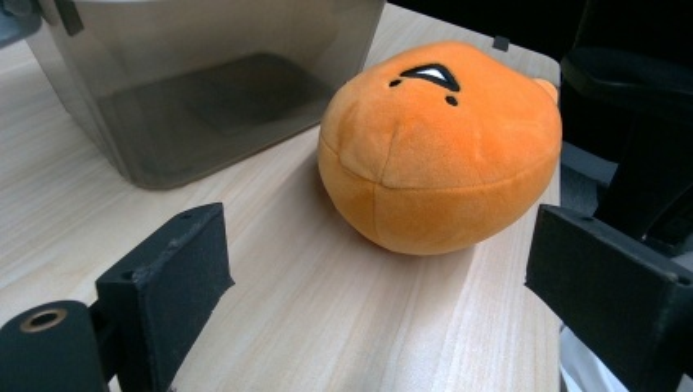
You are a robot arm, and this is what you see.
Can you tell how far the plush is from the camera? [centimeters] 14.6
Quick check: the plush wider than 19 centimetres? No
